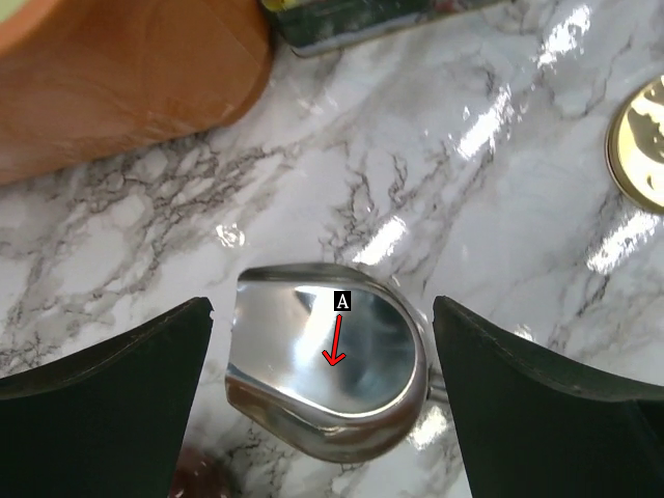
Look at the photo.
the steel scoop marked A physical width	0.14 meters
